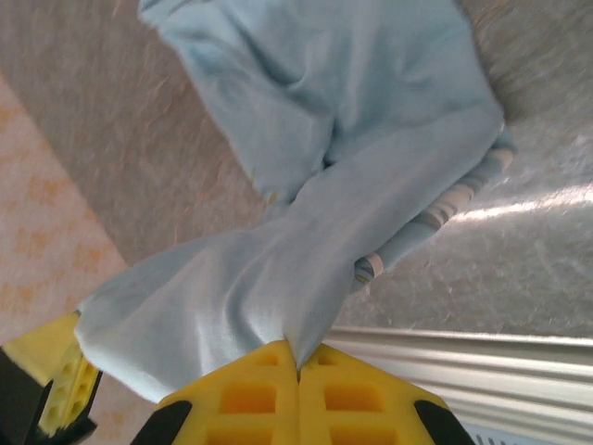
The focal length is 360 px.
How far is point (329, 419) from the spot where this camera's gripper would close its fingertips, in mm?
37

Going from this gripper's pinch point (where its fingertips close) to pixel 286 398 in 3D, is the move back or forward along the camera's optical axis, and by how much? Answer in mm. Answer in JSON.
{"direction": "back", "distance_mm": 30}

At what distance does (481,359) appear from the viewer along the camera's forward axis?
0.990ft

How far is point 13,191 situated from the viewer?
60.4cm

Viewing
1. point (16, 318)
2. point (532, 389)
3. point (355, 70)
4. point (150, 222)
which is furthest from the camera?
point (16, 318)

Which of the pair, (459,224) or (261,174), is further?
(261,174)

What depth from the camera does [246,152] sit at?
0.33m

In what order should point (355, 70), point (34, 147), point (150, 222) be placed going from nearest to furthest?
point (355, 70)
point (150, 222)
point (34, 147)

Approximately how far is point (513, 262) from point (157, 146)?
1.244ft

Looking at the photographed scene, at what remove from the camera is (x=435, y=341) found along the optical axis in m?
0.32

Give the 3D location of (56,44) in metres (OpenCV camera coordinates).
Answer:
(-0.301, -0.216, 0.442)

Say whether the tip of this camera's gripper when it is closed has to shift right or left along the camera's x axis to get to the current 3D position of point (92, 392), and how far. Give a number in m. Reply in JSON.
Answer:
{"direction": "left", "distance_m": 0.138}

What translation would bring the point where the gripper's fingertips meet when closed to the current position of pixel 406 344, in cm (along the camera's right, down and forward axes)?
(10.1, 8.5, 25.3)

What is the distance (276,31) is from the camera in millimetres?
245

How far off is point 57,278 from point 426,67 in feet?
2.20

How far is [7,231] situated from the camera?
58.9 centimetres

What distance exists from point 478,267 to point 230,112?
0.23 m

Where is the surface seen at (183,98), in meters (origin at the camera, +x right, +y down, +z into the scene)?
(-0.115, -0.120, 0.357)

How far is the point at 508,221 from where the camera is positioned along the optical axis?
23.6 cm

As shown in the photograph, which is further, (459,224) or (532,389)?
(532,389)

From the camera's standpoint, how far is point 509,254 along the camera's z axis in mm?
246

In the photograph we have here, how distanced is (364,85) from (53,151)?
1.971ft

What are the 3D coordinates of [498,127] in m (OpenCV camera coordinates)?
(0.110, -0.051, 0.200)

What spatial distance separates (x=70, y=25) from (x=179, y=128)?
0.591 feet

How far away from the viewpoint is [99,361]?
0.18 meters

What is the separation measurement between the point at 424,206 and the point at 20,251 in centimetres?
68.0

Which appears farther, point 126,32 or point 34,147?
point 34,147
